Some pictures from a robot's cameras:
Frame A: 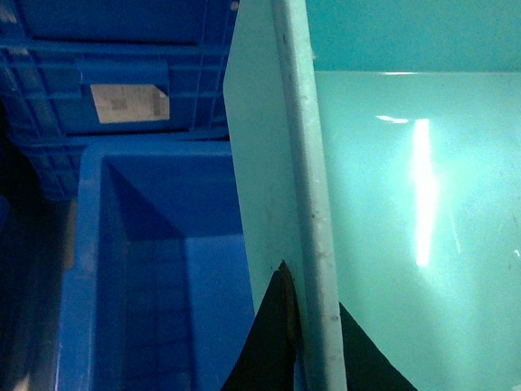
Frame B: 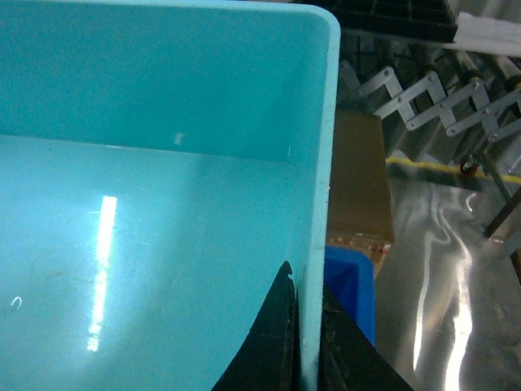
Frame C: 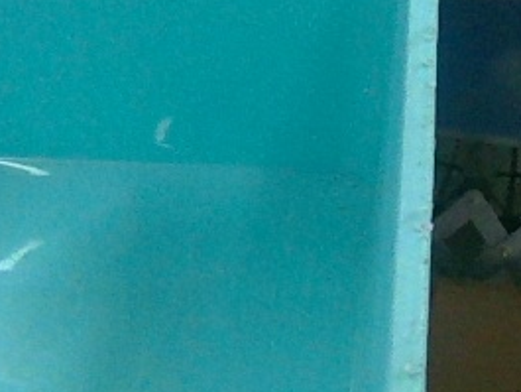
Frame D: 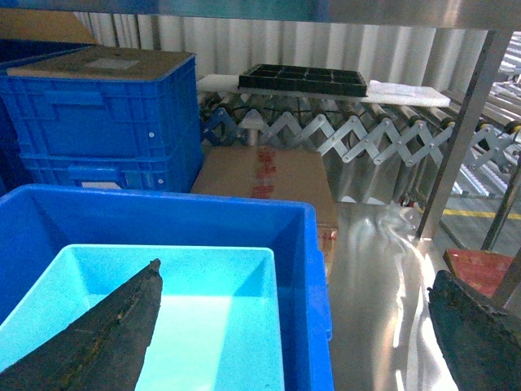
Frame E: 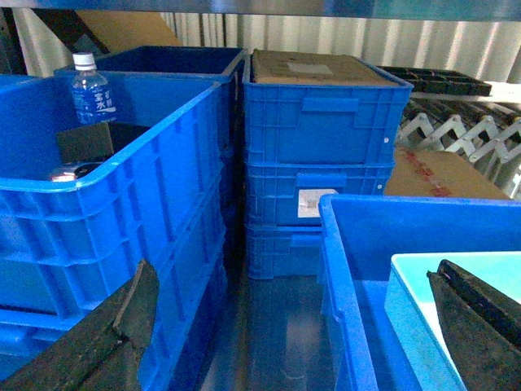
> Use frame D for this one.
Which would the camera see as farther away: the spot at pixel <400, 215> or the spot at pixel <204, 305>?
spot at pixel <400, 215>
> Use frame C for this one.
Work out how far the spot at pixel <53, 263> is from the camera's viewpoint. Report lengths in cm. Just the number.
20.5
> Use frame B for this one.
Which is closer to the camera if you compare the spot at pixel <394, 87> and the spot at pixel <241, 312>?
spot at pixel <241, 312>
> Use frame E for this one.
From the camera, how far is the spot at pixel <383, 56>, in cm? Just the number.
154.3
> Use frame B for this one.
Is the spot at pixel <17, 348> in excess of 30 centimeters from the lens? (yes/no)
no
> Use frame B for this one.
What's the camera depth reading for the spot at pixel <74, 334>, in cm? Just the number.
16.2
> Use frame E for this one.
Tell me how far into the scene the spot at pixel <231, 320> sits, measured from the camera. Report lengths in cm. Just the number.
73.4
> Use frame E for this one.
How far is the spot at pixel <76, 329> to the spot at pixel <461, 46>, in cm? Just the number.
188.7
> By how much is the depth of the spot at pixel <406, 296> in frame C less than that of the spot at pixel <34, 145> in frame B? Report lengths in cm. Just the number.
13.1
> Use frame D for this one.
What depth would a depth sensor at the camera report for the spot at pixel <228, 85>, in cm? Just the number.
122.8
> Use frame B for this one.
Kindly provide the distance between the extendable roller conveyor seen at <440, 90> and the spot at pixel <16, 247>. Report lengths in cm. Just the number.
93.5
